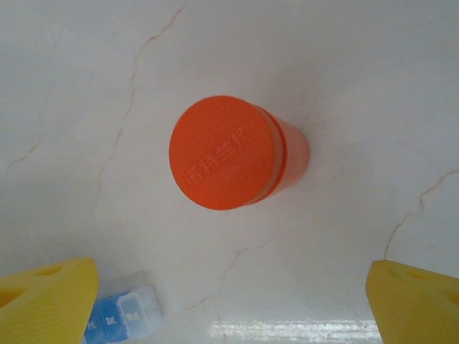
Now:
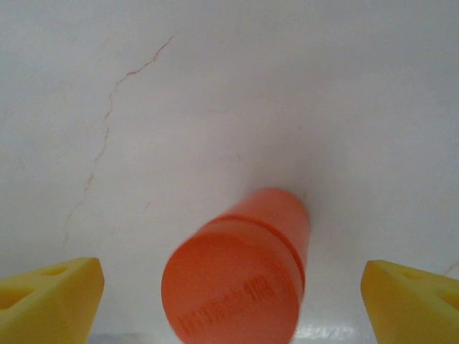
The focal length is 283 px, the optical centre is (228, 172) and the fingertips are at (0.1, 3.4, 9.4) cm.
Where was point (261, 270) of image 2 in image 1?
[244, 120]
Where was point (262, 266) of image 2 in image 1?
[245, 116]
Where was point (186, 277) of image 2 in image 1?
[188, 137]
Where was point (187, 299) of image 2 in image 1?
[189, 156]
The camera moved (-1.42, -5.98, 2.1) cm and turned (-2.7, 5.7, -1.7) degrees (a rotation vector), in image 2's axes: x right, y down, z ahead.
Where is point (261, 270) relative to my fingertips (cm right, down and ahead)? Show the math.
Same point in image 1: (244, 120)
Lens distortion: small
Without the rotation = (244, 120) rotated by (2.7, -5.7, 1.7) degrees = (218, 106)
Shift in y = 106 − 270 = -164 px
Pixels from centre = 106 − 172 = -66 px
Depth = (focal length × move down − pixels from centre × move ahead) ÷ shift = (283 × (-5.98) − (-66) × 2.1) ÷ (-164) = (-1692.34 − (-138.6)) ÷ (-164) = -1553.74 ÷ (-164) = 9.5 cm
Right of the camera = (x − centre x) × depth ÷ focal length = (261 − 228) × 9.5 ÷ 283 = 1.1 cm
Down from the camera = (y − centre y) × depth ÷ focal length = (270 − 172) × 9.5 ÷ 283 = 3.3 cm
Offset = (right, down, depth) − fingertips = (1.1, 3.3, 9.5) − (0.1, 3.4, 9.4) = (1.0, -0.1, 0.1) cm
Between the fingers? yes
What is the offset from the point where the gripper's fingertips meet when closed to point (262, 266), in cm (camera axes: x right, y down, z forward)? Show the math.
Same point in image 1: (245, 116)
Lens distortion: small
Without the rotation = (245, 116) rotated by (2.7, -5.7, 1.7) degrees = (219, 102)
Shift in y = 102 − 266 = -164 px
Pixels from centre = 102 − 172 = -70 px
Depth = (focal length × move down − pixels from centre × move ahead) ÷ shift = (283 × (-5.98) − (-70) × 2.1) ÷ (-164) = (-1692.34 − (-147)) ÷ (-164) = -1545.34 ÷ (-164) = 9.4 cm
Right of the camera = (x − centre x) × depth ÷ focal length = (262 − 228) × 9.4 ÷ 283 = 1.1 cm
Down from the camera = (y − centre y) × depth ÷ focal length = (266 − 172) × 9.4 ÷ 283 = 3.1 cm
Offset = (right, down, depth) − fingertips = (1.1, 3.1, 9.4) − (0.1, 3.4, 9.4) = (1.0, -0.3, 0.0) cm
Between the fingers? yes
